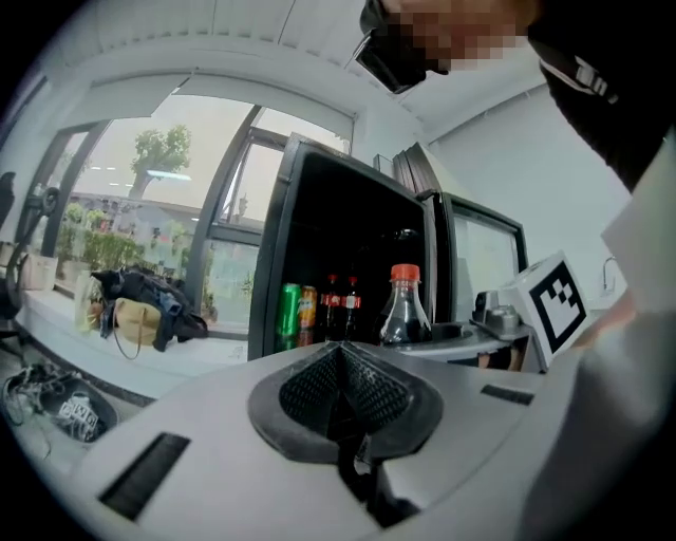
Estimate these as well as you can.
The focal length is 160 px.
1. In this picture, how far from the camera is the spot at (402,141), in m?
Close to 1.351 meters.
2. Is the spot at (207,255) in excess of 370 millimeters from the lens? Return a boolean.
True
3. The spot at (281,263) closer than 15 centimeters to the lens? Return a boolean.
False
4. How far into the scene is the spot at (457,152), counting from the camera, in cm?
That's 132.8 centimeters.
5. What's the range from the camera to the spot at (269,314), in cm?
Roughly 18.7 centimeters from the viewpoint.
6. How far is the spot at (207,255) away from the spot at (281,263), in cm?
Around 98.7 centimeters, point to point.
